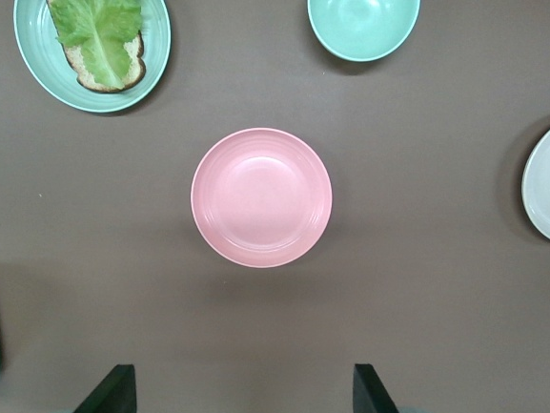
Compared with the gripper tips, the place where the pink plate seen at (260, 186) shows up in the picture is higher.
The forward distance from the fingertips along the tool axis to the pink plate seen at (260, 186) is 381 mm.
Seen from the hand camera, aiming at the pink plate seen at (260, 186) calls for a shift up.
